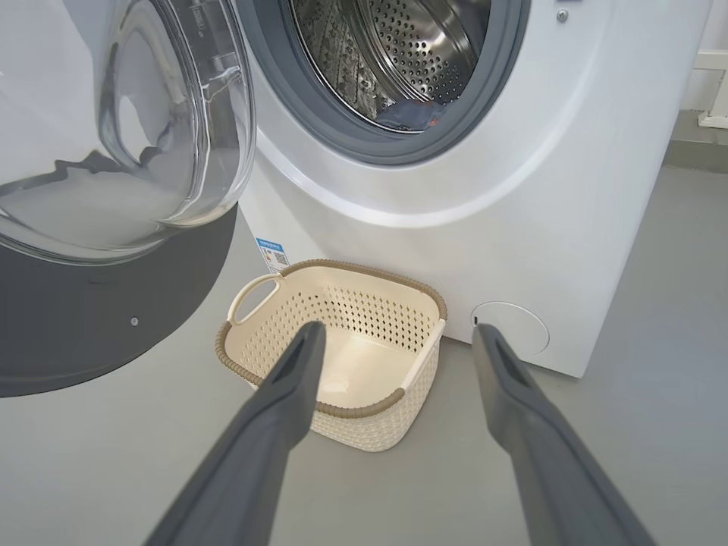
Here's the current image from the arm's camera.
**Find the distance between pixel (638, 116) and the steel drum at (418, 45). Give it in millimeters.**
Approx. 442 millimeters

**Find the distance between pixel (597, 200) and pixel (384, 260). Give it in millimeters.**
Approx. 270 millimeters

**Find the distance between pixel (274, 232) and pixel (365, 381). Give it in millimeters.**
Approx. 278 millimeters

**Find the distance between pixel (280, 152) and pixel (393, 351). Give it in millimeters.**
Approx. 331 millimeters

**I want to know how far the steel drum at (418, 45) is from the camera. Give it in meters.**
Approx. 0.598 meters

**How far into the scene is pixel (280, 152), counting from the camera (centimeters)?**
Approx. 50.8 centimeters

